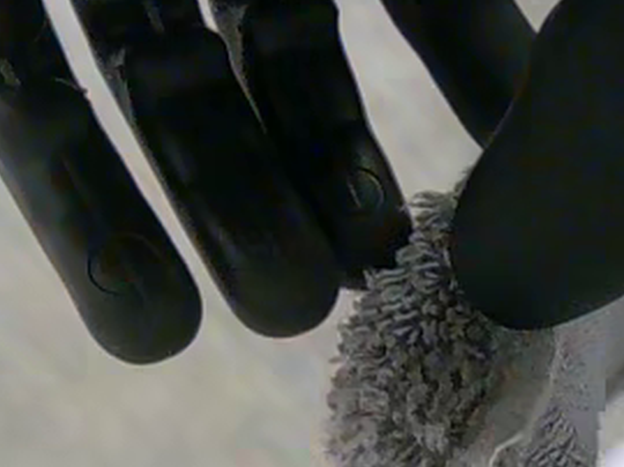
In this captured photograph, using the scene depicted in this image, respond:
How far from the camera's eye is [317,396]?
56.4 cm

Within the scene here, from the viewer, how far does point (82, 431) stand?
0.56 metres

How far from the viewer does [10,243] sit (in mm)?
565

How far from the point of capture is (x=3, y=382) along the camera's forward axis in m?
0.56

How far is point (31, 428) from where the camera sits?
553 mm

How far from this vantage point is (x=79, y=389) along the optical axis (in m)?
0.56

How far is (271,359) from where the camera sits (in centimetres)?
56.6

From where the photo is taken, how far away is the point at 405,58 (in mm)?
594

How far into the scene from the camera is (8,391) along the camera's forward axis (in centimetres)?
55.5

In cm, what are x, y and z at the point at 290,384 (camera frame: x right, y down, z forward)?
(-1.3, 9.5, 56.5)

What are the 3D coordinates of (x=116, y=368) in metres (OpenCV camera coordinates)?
(-0.119, 0.083, 0.560)

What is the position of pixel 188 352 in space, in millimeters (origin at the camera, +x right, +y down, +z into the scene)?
(-76, 74, 564)
